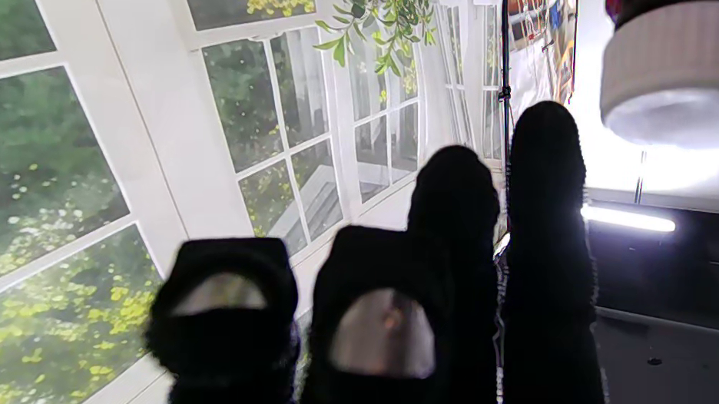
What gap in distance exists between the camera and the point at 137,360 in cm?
53.9

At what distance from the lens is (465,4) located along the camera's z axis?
1.02m

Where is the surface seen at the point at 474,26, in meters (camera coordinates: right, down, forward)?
(0.313, -0.476, 1.096)

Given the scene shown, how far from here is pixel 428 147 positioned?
3.416 ft

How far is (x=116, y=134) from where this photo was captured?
45.1 cm

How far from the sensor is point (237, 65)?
53.9cm

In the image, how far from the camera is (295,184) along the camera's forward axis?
0.69m

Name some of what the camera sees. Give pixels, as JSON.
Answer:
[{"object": "cap", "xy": [689, 68]}]

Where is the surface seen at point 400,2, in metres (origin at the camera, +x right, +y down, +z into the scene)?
(0.081, -0.383, 0.793)

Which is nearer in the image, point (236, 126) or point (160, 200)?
point (160, 200)

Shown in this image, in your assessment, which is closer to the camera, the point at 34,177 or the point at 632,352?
the point at 34,177

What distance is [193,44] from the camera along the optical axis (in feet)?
1.60

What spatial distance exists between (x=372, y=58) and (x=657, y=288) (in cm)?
322.5

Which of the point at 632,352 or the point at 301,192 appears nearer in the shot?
the point at 301,192

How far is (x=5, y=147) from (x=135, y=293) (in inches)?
7.94

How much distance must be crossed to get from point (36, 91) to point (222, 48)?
18.9 centimetres

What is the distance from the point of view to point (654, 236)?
3108mm

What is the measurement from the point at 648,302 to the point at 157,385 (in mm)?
3397
